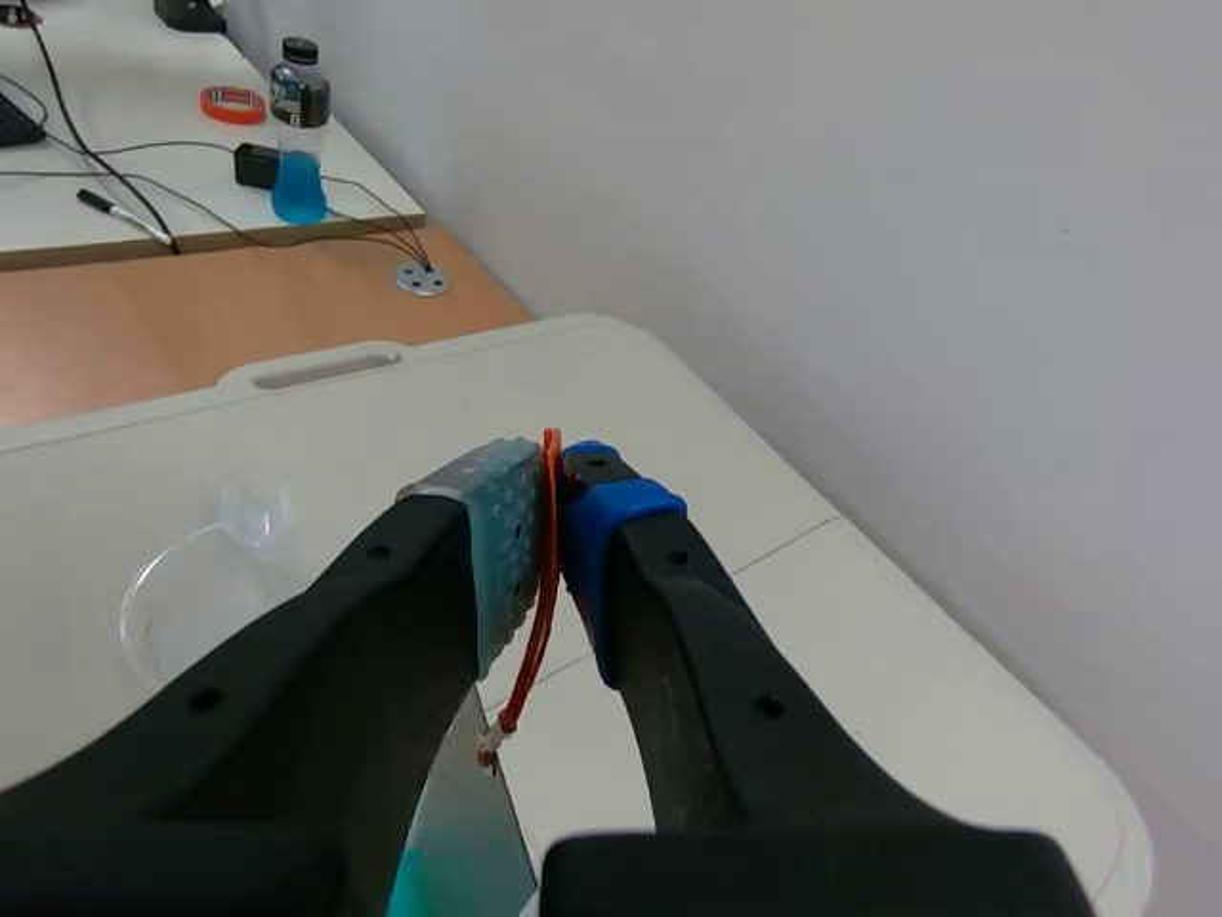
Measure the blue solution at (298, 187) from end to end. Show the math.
True span: about 9.1 cm
Edges: (298, 151), (298, 224)
Span in the image = 224 - 151 = 73 px
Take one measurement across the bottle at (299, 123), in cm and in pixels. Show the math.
True span: about 22.2 cm
Edges: (299, 39), (299, 222)
Span in the image = 222 - 39 = 183 px
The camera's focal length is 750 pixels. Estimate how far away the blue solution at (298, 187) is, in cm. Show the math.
Distance from the camera = focal length * true span / span in the image = 750 * 9.1 / 73 = 93.5 cm
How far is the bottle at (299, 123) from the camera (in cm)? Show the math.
Distance from the camera = focal length * true span / span in the image = 750 * 22.2 / 183 = 91.0 cm
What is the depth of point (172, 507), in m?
0.41
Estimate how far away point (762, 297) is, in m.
0.71
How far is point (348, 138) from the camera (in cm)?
118.4
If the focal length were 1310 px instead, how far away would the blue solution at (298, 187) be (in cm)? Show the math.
Distance from the camera = focal length * true span / span in the image = 1310 * 9.1 / 73 = 163.3 cm
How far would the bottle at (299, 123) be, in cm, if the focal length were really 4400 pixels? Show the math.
Distance from the camera = focal length * true span / span in the image = 4400 * 22.2 / 183 = 533.8 cm
